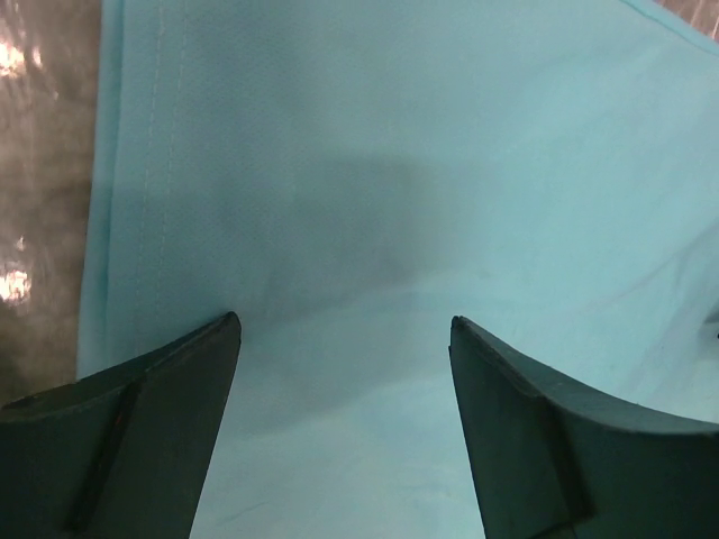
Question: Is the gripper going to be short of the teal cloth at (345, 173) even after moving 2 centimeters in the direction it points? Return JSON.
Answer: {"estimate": true}

